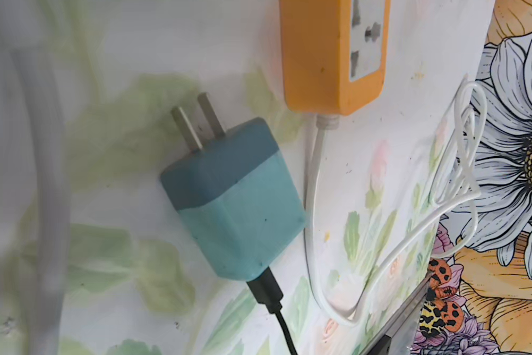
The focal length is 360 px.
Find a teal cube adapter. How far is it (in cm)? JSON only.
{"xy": [234, 198], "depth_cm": 13.3}
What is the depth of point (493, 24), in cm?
52.4
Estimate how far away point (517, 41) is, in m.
0.512
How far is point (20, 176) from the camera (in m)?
0.095
